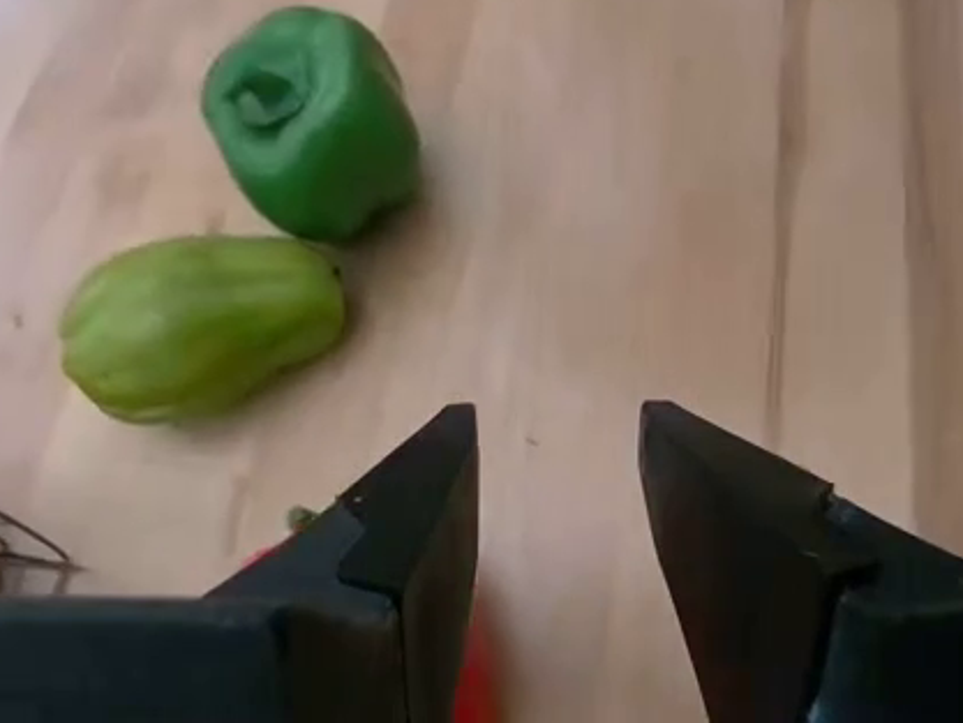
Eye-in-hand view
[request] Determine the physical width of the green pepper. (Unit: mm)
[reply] About 70 mm
